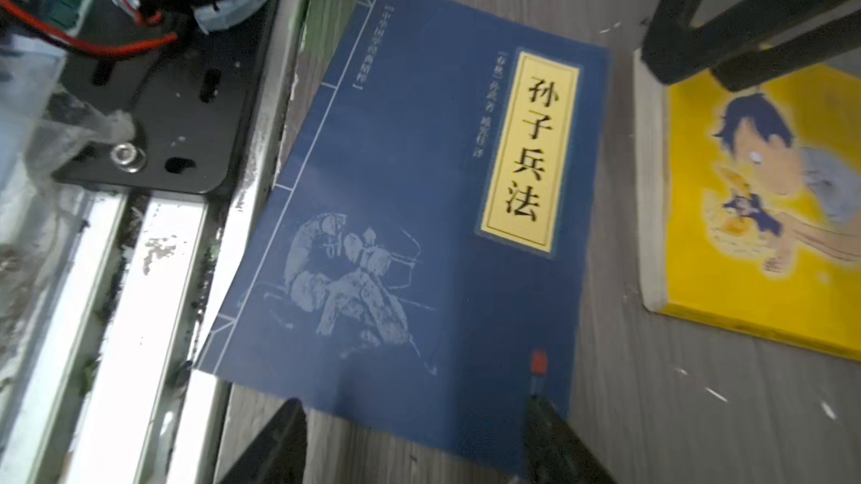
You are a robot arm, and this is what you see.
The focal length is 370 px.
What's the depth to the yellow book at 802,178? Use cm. 18.6 cm
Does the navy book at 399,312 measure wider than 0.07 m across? yes
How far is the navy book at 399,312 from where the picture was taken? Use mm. 138 mm
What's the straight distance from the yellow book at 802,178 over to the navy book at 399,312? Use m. 0.214 m
